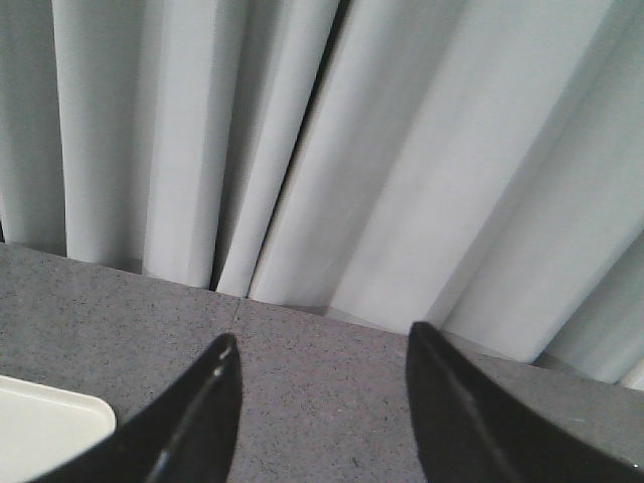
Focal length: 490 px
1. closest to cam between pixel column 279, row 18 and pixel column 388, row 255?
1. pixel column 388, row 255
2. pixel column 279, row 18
2. pixel column 279, row 18
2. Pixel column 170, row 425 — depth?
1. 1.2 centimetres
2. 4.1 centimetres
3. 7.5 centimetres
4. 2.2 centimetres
3. 7.5 centimetres
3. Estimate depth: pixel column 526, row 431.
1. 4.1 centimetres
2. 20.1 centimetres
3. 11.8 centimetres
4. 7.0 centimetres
4. 7.0 centimetres
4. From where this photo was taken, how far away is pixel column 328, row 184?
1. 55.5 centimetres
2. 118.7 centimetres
1. 55.5 centimetres
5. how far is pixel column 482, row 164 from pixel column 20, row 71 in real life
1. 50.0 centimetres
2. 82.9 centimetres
1. 50.0 centimetres
